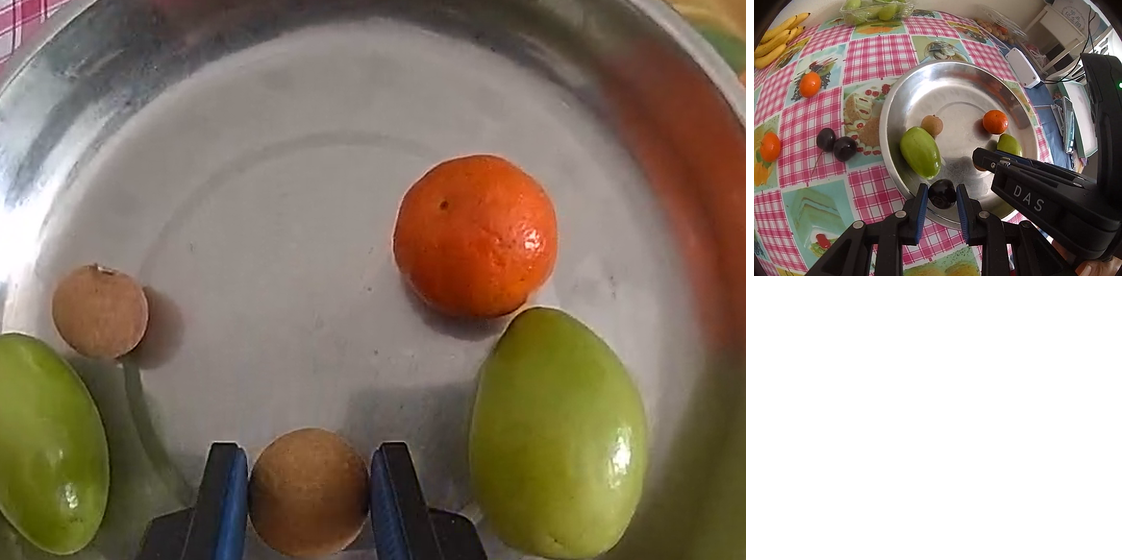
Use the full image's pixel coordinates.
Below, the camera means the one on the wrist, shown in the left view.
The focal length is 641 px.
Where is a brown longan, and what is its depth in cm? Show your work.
Location: (102, 311)
Endpoints: (87, 357), (114, 271)
Size in the image = √((114 - 87)² + (357 - 271)²) = 90 px
True size ≈ 2.2 cm
Depth = focal length × true size / size in the image = 641 × 2.2 / 90 = 15.7 cm
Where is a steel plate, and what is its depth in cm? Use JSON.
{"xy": [56, 125], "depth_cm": 17.1}
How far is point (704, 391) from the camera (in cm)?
13.1
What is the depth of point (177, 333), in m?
0.167
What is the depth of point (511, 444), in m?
0.118
